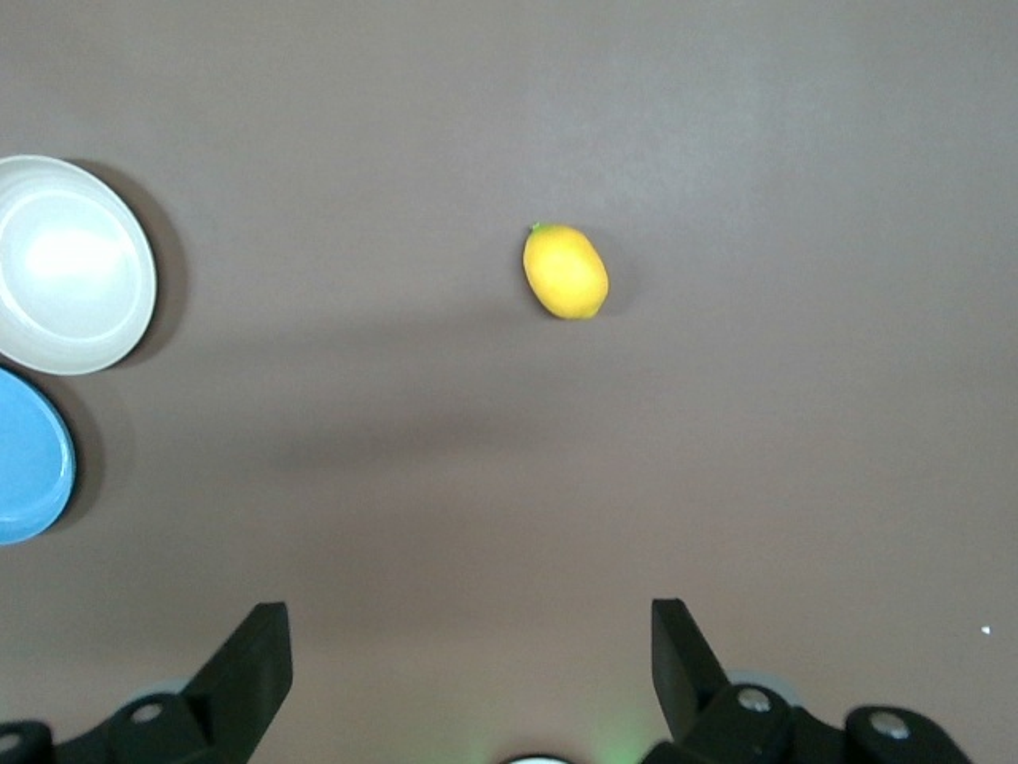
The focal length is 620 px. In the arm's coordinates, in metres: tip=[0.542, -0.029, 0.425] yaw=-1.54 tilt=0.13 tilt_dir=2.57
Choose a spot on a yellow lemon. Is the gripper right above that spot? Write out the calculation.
Yellow lemon: at (565, 271)
Where the gripper would land: (530, 346)
Offset right in the picture ≈ 0.031 m
Offset up in the picture ≈ 0.071 m
Picture right, in the arm's axes = (cos(yaw), sin(yaw)) = (cos(-1.54), sin(-1.54)) = (0.031, -1.000)
Picture up, in the arm's axes = (-sin(yaw), cos(yaw)) = (1.000, 0.031)
Move = offset right · picture right + offset up · picture up = 0.031 · (0.031, -1.000) + 0.071 · (1.000, 0.031) = (0.072, -0.029) m
Goal = tip + move = (0.542, -0.029) + (0.072, -0.029) = (0.614, -0.058) m
Distance to move = √(0.072² + (-0.029)²) = 0.078 m
Lined up (within 0.02 m)? 0.078 ≥ 0.02, so no
